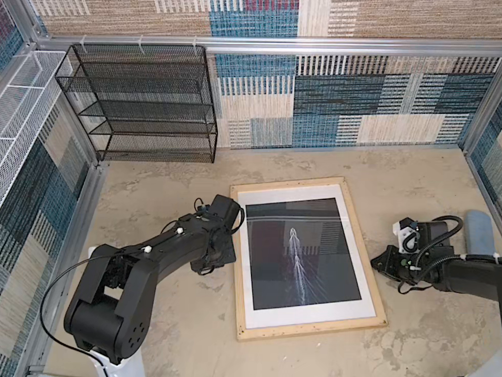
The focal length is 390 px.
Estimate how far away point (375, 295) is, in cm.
91.7
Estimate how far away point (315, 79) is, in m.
1.085
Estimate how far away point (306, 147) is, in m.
1.275
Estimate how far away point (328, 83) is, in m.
1.097
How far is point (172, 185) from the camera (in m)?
1.160
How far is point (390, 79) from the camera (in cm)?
109.4
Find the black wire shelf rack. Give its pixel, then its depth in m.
(136, 102), 1.128 m
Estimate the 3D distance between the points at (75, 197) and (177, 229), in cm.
67.0
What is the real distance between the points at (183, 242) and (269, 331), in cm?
35.4
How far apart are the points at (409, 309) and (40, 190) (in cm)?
94.8
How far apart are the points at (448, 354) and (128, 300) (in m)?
0.705
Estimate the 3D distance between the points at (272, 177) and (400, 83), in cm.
45.2
